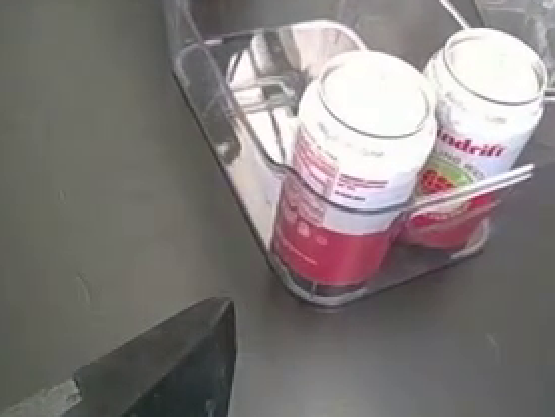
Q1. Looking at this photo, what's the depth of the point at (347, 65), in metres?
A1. Around 0.305 m.

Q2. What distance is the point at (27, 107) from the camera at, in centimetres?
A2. Around 43.5 cm.

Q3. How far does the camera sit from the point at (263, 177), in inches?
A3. Around 16.5 in.

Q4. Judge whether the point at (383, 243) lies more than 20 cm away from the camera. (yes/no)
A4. Yes.

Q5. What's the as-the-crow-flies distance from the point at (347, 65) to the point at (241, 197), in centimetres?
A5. Around 13.2 cm.

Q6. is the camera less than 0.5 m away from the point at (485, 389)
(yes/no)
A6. Yes.

